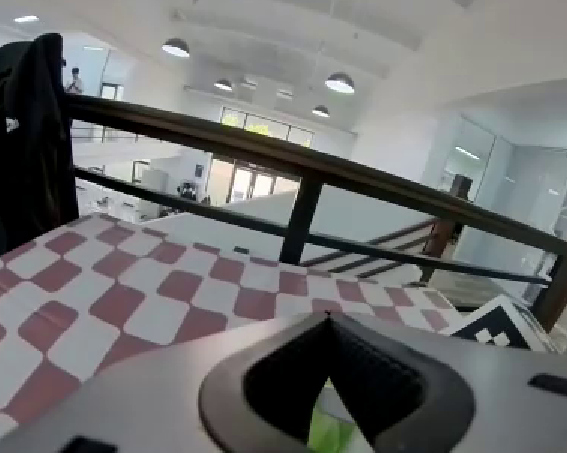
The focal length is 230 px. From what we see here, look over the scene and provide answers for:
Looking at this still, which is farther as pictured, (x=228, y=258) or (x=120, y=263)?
(x=228, y=258)

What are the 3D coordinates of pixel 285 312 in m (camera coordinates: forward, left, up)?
(0.397, -0.001, -0.154)

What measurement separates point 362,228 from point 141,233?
70.12 inches

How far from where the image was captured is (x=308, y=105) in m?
5.531

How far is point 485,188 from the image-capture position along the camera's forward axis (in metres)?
2.705

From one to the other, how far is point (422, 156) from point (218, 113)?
547.5 cm

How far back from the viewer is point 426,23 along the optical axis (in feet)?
6.943

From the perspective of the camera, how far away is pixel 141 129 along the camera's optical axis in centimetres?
53.8

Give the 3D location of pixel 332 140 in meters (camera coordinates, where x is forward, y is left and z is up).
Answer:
(5.630, -1.255, 2.304)

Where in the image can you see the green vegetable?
(326, 435)

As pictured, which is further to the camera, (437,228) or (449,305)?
(437,228)

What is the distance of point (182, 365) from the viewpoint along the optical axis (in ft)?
0.210

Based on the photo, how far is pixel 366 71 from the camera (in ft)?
13.320

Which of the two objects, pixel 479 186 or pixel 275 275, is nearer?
pixel 275 275

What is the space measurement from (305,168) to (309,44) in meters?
4.870

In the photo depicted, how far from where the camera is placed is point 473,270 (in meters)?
0.661

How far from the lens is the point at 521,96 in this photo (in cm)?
117.3

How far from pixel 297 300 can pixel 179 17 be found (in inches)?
245.04
